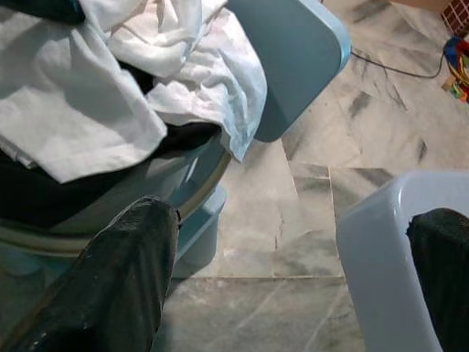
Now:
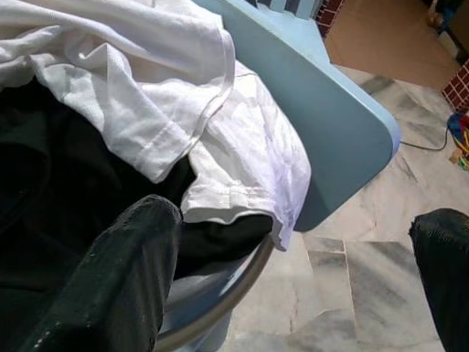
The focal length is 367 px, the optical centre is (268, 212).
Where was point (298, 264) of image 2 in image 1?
[284, 189]
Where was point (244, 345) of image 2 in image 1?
[232, 260]
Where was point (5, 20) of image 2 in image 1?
out of view
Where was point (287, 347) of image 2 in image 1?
[272, 263]
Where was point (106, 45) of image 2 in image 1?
out of view
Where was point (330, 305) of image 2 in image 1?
[313, 226]
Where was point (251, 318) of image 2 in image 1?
[239, 237]
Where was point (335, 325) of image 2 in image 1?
[318, 243]
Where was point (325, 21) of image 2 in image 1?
out of view
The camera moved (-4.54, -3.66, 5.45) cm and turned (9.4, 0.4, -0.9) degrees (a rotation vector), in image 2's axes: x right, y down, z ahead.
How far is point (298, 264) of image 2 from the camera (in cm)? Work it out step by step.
In image 1: (284, 189)
Lens distortion: small
Without the rotation = (284, 189) rotated by (-9.4, -0.4, 0.9) degrees = (281, 250)
Disparity in x = 281 − 298 = -17 px
Pixels from centre = 281 − 268 = 13 px
Depth = (focal length × move right − pixels from centre × move ahead) / disparity = (367 × (-4.54) − 13 × 5.45) / (-17) = (-1666.18 − 70.85) / (-17) = -1737.03 / (-17) = 102.2 cm
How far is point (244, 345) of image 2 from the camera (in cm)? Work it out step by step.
In image 1: (232, 260)
Lens distortion: small
Without the rotation = (232, 260) rotated by (-9.4, -0.4, 0.9) degrees = (227, 323)
Disparity in y = 323 − 345 = -22 px
Pixels from centre = 323 − 212 = 111 px
Depth = (focal length × move down − pixels from centre × move ahead) / disparity = (367 × (-3.66) − 111 × 5.45) / (-22) = (-1343.22 − 604.95) / (-22) = -1948.17 / (-22) = 88.6 cm
